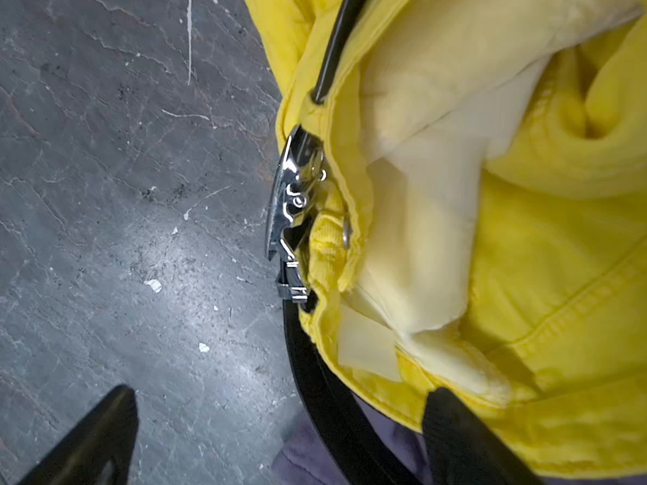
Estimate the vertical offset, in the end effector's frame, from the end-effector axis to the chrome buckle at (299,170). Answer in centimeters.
up 2.6 centimeters
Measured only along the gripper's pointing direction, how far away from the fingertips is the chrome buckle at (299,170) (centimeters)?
8.4 centimeters
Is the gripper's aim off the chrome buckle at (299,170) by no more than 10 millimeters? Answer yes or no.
no
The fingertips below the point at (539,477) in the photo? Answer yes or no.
no
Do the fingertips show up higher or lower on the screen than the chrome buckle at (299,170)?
lower
